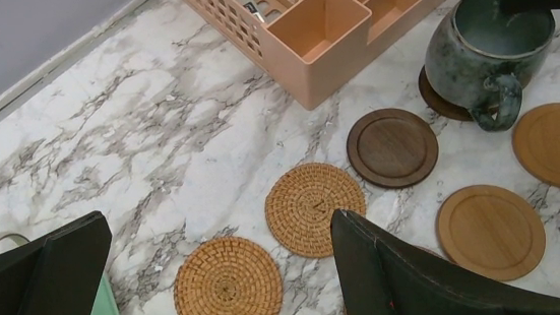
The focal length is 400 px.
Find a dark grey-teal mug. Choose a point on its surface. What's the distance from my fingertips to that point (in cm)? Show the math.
Where the fingertips would meet: at (219, 219), depth ≈ 14.9 cm
Dark grey-teal mug: at (486, 53), depth ≈ 32.5 cm
Forward = object depth - fingertip depth = 32.5 - 14.9 = 17.6 cm
Right of the fingertips ≈ 21.2 cm
Down from the fingertips ≈ -11.5 cm
Distance = √(forward² + right² + down²) = √(17.6² + 21.2² + (-11.5)²) = 29.9 cm
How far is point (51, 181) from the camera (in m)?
0.48
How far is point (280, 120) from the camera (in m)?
0.45
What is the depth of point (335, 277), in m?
0.38
